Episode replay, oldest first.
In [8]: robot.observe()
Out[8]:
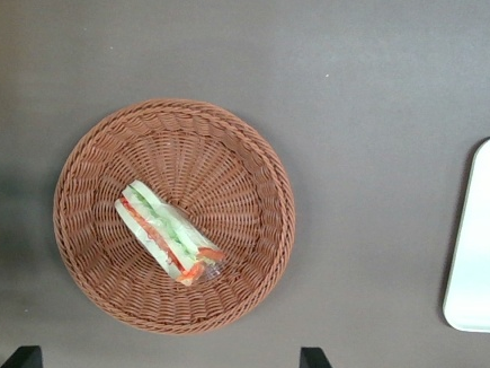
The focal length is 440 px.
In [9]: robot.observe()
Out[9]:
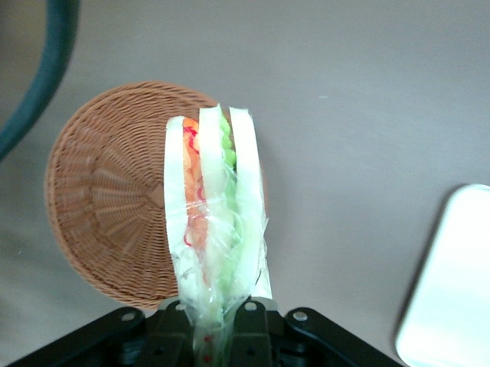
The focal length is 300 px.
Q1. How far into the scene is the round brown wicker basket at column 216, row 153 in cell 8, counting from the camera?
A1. about 21.7 in

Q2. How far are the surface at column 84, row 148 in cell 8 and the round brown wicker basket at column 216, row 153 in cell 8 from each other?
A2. about 6.2 in

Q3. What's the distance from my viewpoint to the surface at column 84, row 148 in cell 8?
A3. about 19.8 in

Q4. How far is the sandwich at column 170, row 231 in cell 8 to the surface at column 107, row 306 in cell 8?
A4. about 5.8 in

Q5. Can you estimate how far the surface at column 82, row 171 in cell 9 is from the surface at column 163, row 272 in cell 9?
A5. about 7.2 in

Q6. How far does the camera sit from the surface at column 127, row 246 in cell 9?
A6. about 17.0 in

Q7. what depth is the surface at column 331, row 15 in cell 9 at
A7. about 14.9 in

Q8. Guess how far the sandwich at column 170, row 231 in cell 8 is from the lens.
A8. about 19.0 in

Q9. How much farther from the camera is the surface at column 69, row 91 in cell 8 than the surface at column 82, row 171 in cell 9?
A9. 5.1 in

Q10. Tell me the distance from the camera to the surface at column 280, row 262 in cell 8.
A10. about 21.2 in

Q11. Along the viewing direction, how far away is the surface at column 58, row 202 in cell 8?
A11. about 20.1 in

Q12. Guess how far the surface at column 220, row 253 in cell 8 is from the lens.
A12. about 20.5 in

